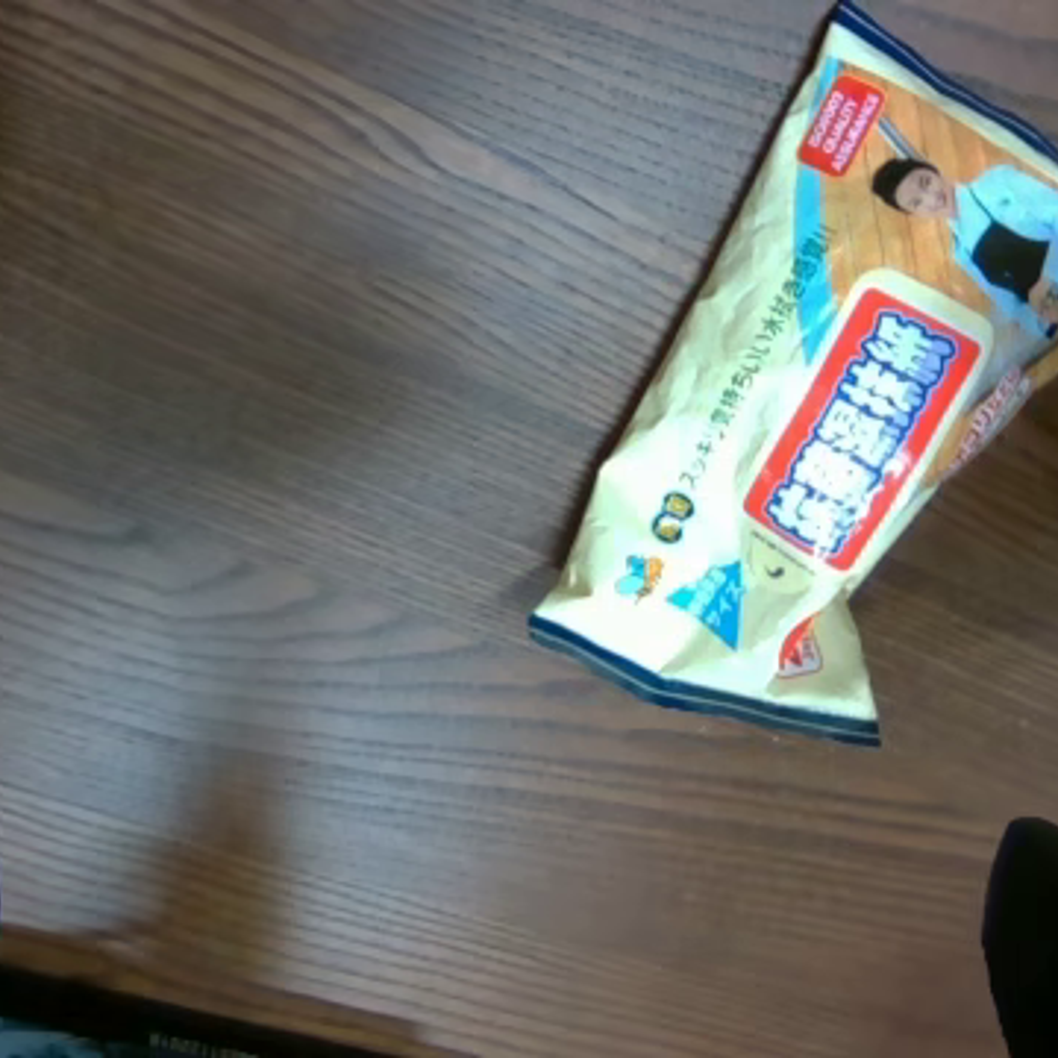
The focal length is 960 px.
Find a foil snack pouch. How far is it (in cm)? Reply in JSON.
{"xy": [927, 265], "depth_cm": 32.1}
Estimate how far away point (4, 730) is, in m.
0.36
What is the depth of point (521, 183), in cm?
31.3
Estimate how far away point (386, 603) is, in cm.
35.6
